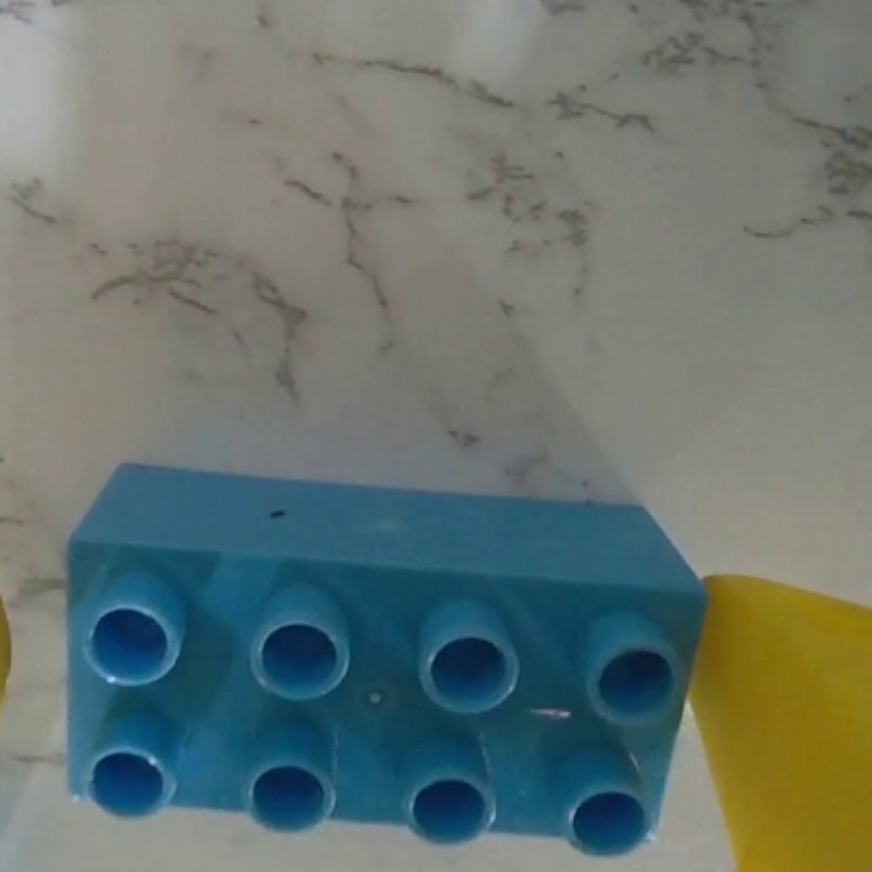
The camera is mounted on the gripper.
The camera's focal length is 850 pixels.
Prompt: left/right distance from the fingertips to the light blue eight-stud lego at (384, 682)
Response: Right by 4 mm.

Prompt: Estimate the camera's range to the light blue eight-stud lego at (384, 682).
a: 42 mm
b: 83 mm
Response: b

